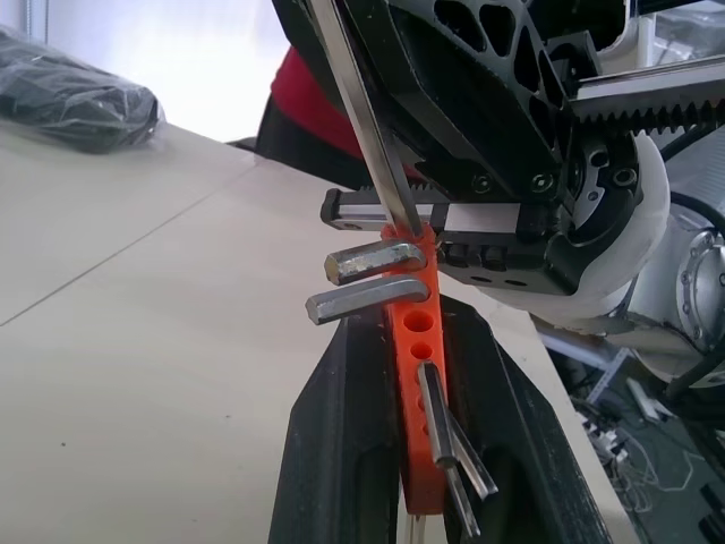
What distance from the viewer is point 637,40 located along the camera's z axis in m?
0.122

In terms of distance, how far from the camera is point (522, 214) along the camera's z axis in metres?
0.102

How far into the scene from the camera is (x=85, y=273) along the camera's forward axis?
29.9 cm

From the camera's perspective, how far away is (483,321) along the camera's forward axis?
0.079 m

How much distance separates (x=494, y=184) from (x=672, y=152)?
144 mm

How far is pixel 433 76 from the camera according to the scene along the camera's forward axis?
0.065m

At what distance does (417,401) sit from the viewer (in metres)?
0.064

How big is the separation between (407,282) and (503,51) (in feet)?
0.134

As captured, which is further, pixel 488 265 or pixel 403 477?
pixel 488 265

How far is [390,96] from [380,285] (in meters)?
0.029

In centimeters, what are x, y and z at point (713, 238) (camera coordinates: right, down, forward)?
(14.0, -1.5, 17.4)

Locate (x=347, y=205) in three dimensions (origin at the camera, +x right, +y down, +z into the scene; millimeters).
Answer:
(-4, -19, 125)

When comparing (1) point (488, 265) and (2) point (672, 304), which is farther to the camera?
(2) point (672, 304)

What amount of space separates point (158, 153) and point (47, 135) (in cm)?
11.6

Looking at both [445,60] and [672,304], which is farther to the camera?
[672,304]

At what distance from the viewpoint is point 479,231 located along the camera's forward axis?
4.27 inches

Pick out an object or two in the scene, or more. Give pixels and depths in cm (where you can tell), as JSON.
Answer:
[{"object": "loose hex key", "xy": [363, 113]}, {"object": "orange hex key holder", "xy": [417, 385], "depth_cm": 6.5}]

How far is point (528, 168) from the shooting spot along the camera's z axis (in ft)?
0.294
